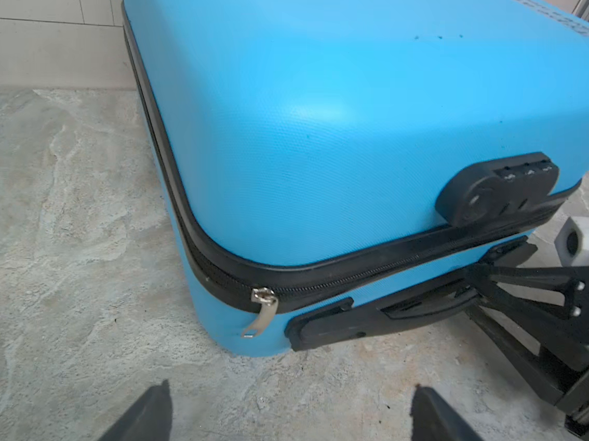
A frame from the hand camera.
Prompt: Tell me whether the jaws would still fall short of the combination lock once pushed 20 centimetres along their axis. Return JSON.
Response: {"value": false}

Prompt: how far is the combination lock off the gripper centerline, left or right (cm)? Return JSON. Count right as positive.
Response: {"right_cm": 9.9}

